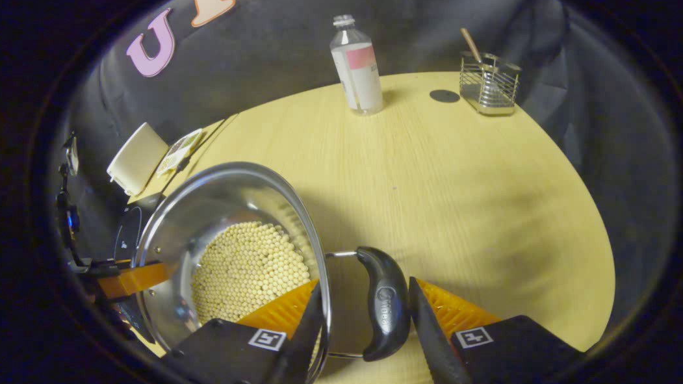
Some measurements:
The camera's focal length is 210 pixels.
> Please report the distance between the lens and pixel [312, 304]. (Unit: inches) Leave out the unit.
4.1
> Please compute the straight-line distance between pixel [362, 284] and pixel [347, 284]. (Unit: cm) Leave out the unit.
1.4
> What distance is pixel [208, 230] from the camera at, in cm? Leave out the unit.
23.8
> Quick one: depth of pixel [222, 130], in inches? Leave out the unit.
18.0
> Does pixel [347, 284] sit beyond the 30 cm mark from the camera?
no
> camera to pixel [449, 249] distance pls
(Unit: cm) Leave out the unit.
16.5
